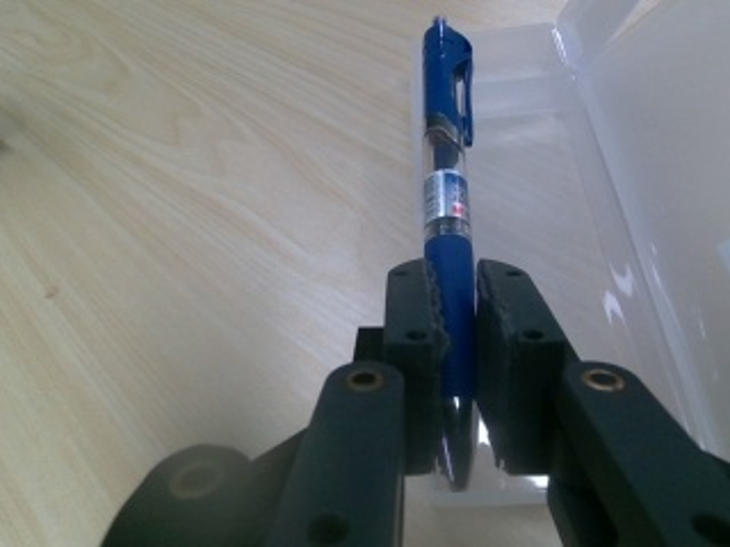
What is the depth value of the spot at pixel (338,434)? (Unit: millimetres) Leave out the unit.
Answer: 59
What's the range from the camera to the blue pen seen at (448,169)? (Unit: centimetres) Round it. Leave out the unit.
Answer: 12
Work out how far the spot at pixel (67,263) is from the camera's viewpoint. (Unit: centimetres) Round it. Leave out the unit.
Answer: 23
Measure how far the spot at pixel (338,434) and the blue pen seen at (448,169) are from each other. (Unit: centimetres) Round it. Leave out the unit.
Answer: 8
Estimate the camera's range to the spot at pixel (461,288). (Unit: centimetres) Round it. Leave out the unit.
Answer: 10
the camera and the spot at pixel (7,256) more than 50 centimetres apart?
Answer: No
